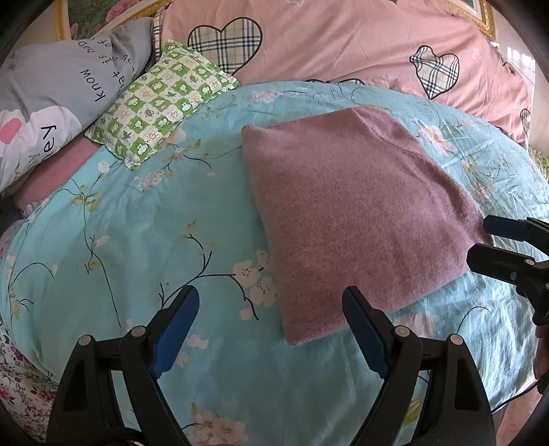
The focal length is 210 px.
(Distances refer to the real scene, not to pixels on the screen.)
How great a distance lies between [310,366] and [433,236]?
0.149 metres

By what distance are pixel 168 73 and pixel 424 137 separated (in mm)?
598

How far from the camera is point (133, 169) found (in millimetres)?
352

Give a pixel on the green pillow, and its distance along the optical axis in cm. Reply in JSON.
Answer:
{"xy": [161, 99], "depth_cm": 37.8}

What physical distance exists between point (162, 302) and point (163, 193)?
175 millimetres

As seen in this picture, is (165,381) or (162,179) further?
(162,179)

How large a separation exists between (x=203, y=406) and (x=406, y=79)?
2.487 ft

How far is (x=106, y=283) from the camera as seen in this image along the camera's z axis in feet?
0.625

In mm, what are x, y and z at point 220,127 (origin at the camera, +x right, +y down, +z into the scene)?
(-103, -209, 388)

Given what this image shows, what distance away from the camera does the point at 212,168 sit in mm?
312

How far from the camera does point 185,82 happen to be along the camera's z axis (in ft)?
1.311

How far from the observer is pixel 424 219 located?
0.154 metres

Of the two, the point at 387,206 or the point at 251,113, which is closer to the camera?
the point at 387,206

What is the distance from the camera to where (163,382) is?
130 millimetres

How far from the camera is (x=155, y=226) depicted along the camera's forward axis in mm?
244

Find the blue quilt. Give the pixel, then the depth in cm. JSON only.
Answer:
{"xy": [144, 236], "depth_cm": 23.3}

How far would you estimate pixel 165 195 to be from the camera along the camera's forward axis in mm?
284

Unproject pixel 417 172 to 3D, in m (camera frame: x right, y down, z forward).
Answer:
(0.163, -0.064, 0.188)

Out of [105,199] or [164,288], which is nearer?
[164,288]

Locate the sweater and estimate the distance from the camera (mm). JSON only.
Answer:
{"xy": [356, 219], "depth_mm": 157}
